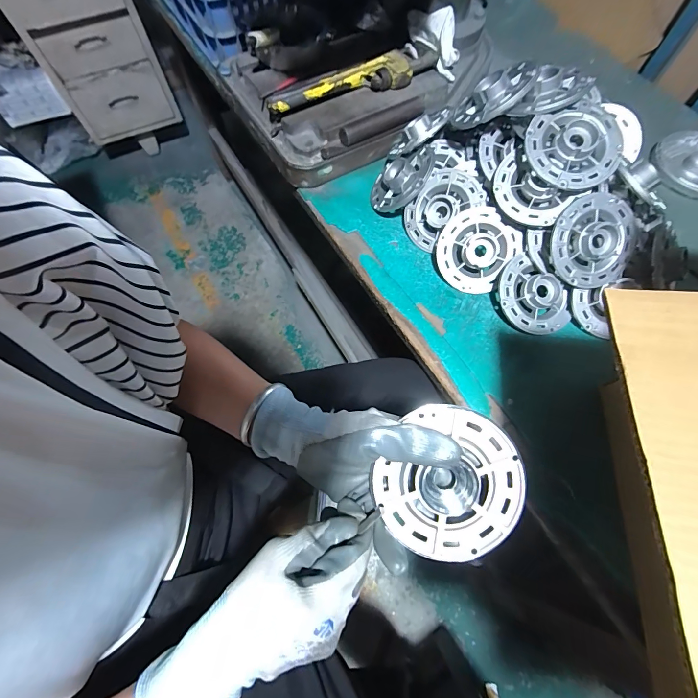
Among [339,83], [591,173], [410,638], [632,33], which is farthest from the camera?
[410,638]

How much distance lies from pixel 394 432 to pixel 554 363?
0.318 metres

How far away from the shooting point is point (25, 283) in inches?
6.91

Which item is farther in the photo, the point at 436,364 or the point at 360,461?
the point at 436,364

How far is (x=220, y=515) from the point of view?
408 millimetres

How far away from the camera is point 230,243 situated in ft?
4.625

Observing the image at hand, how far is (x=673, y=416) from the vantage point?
209 mm

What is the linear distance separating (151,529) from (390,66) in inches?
27.41

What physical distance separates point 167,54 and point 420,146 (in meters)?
1.832

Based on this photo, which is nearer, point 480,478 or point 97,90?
point 480,478

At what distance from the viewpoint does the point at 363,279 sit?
0.513m

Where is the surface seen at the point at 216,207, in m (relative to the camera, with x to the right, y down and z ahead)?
(-0.568, -0.607, 1.509)

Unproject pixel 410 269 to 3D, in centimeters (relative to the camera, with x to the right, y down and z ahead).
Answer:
(9.0, -11.5, 51.0)

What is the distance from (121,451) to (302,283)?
0.862 metres

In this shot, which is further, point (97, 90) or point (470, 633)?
point (97, 90)

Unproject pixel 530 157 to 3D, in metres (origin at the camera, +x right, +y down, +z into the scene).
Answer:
(0.219, -0.231, 0.426)

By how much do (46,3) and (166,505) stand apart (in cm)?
157.7

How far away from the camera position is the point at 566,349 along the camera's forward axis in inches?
18.07

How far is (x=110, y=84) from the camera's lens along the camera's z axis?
4.187ft

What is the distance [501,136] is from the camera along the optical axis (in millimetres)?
476

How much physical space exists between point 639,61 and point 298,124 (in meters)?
0.699

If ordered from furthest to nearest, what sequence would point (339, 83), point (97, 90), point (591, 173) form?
point (97, 90)
point (339, 83)
point (591, 173)

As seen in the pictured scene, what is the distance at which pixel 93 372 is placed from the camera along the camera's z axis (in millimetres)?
232
